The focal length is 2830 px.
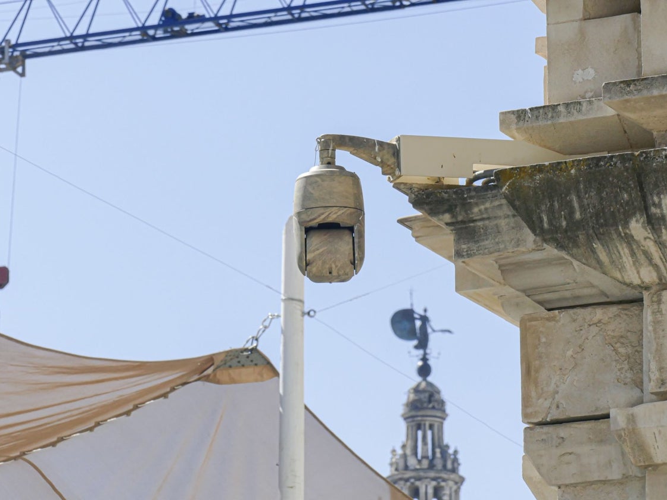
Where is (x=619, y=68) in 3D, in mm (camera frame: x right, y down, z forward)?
(1126, -718, 11178)

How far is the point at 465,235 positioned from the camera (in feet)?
37.7

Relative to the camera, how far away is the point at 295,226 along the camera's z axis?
1159 centimetres

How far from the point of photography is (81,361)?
21.3 m

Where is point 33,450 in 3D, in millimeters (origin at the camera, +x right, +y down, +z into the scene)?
(-2130, 1425, 20097)

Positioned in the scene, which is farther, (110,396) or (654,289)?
(110,396)

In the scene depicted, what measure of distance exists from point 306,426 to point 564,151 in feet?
37.6

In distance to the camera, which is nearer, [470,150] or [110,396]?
[470,150]

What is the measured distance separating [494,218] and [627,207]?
108cm

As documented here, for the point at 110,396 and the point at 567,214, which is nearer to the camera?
the point at 567,214

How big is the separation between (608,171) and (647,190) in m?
0.18

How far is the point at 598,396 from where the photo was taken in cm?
1083

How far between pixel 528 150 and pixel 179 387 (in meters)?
10.4

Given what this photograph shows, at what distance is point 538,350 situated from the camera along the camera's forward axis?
1121cm

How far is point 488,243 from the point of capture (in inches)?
448

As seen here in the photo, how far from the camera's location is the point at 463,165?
11.7m

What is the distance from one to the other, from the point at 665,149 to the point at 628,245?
1.52 feet

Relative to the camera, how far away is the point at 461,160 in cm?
1173

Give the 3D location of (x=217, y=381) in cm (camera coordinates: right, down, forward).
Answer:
(-89, 102, 2188)

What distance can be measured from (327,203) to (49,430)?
9555 millimetres

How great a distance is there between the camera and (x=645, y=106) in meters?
10.4
